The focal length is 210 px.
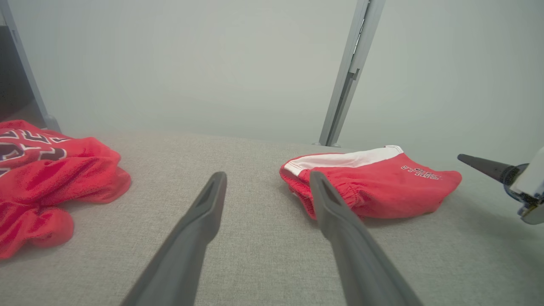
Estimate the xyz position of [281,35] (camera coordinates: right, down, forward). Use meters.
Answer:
(0.026, -0.354, 0.581)

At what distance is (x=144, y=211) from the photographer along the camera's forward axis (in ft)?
0.77

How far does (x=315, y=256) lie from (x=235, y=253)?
81 millimetres

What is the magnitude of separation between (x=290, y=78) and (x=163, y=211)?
54.5cm

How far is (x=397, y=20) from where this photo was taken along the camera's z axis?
566mm

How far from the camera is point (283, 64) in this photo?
62.2cm

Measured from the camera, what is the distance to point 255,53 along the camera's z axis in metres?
0.60

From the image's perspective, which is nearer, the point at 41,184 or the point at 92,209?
the point at 41,184

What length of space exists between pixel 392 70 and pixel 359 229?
2.394 feet

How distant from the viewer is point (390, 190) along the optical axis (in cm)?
22.8

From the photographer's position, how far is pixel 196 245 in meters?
0.07

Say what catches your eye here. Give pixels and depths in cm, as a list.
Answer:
- grey metal post (348, 72): 64.9 cm

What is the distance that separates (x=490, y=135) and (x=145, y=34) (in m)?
1.22

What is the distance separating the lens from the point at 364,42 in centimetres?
60.2

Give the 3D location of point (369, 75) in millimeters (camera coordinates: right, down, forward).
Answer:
(306, -269, 648)

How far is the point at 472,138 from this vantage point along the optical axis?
758 millimetres

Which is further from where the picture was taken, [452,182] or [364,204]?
[452,182]

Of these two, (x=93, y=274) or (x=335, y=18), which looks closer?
(x=93, y=274)
